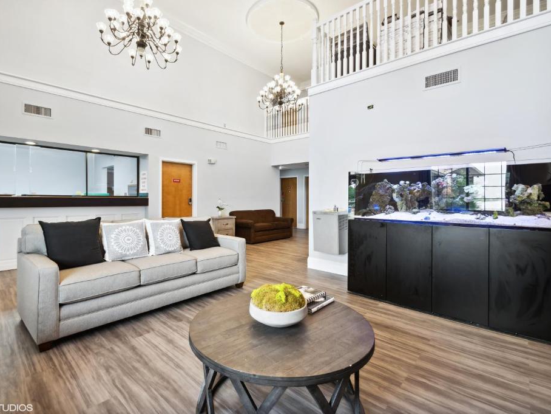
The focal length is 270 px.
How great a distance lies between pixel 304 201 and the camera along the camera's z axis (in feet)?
33.1

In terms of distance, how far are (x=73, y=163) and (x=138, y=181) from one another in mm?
1268

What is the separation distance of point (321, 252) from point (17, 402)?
3.70 metres

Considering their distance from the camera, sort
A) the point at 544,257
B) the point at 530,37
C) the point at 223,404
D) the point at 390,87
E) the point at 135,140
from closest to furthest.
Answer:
the point at 223,404 < the point at 544,257 < the point at 530,37 < the point at 390,87 < the point at 135,140

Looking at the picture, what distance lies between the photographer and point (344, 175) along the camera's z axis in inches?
165

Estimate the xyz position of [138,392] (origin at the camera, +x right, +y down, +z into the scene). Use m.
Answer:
(-0.83, 1.12, 1.59)

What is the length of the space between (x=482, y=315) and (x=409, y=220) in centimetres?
105

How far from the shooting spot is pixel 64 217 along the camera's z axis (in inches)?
188

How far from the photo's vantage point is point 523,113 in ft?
9.50

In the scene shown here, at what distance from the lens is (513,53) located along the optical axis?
296 cm

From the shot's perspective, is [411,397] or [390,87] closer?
[411,397]

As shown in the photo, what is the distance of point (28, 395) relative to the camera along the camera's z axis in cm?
153

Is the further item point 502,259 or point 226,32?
point 226,32

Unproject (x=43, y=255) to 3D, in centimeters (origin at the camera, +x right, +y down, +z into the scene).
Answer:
(-213, 44, 239)

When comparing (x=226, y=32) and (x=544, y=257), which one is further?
(x=226, y=32)

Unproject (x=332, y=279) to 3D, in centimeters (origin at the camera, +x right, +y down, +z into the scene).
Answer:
(82, 106, 394)

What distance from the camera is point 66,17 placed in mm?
4658

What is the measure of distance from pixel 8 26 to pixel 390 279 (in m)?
6.73

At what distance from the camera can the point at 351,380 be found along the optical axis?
175 centimetres

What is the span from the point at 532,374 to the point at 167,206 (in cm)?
631

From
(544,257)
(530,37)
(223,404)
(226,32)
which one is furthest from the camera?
(226,32)

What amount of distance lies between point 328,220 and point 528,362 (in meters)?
2.54

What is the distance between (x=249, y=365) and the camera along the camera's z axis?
3.76 ft
